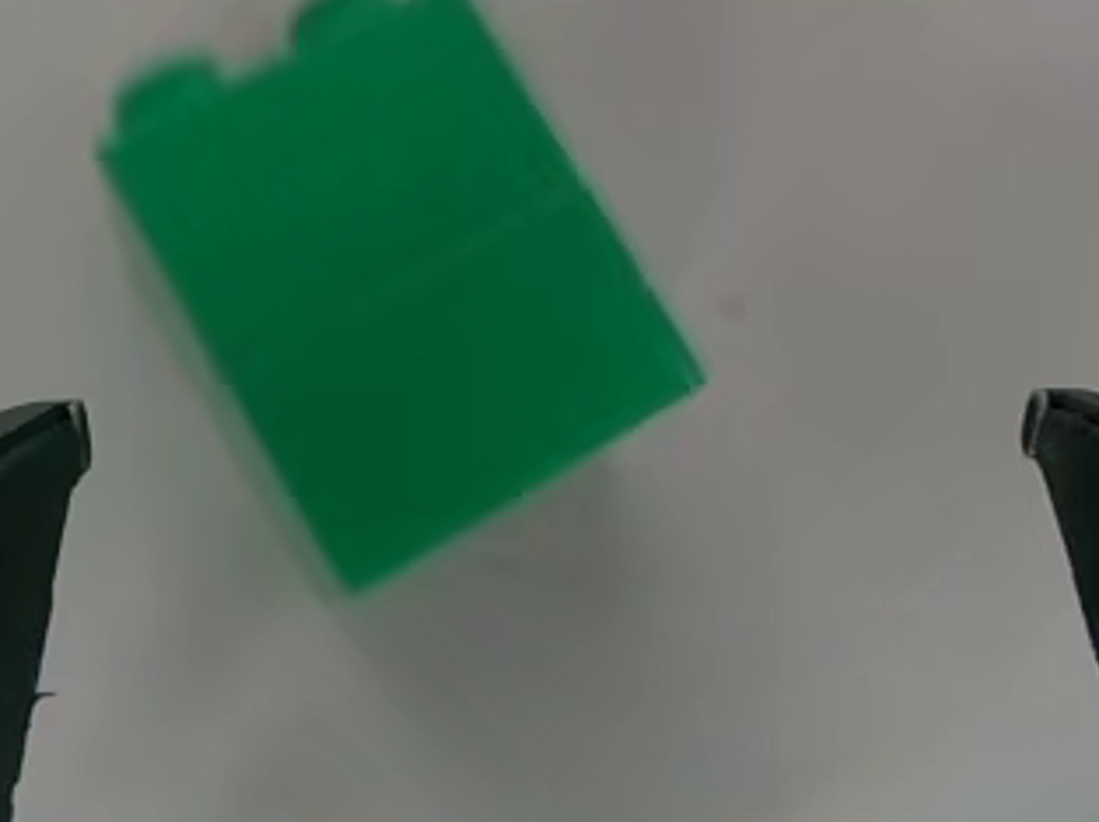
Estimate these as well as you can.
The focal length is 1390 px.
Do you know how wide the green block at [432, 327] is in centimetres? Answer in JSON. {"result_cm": 3.3}
